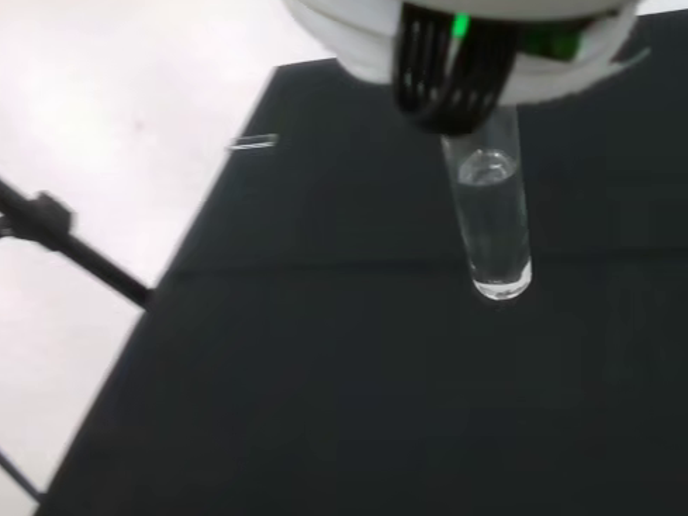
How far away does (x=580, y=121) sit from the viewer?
0.71 metres

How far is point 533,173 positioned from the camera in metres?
0.67

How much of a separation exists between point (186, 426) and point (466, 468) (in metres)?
0.19

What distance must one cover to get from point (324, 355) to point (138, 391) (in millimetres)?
132

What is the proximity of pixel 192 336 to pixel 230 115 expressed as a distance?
0.88 meters

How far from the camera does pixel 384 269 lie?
62.7 cm

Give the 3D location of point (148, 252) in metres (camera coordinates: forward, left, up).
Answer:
(1.335, 0.304, 0.009)

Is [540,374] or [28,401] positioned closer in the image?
[540,374]

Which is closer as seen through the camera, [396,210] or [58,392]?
[396,210]

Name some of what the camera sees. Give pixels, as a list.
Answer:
- test tube (490, 218)

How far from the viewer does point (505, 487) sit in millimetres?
460

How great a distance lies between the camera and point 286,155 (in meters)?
0.79

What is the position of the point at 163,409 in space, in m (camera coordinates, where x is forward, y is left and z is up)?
(0.571, 0.120, -0.101)

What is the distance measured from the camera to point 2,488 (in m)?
1.31

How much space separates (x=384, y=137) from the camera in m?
0.77

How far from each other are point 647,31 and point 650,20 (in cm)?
2.3

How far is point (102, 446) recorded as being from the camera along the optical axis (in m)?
0.56
